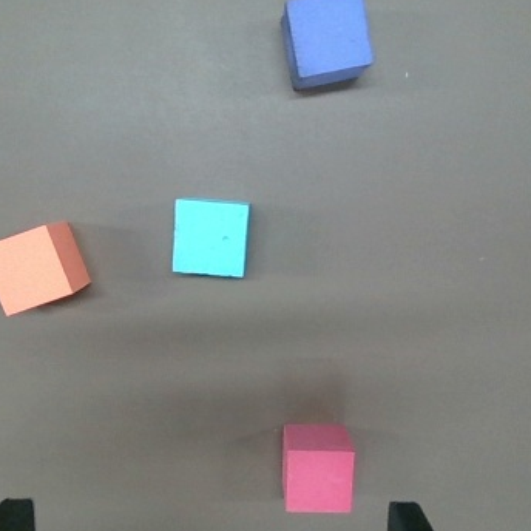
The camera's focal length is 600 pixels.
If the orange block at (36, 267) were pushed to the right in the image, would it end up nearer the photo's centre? yes
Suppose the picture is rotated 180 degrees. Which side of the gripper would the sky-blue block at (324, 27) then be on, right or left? left
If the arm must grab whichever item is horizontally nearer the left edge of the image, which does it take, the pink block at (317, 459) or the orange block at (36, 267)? the orange block
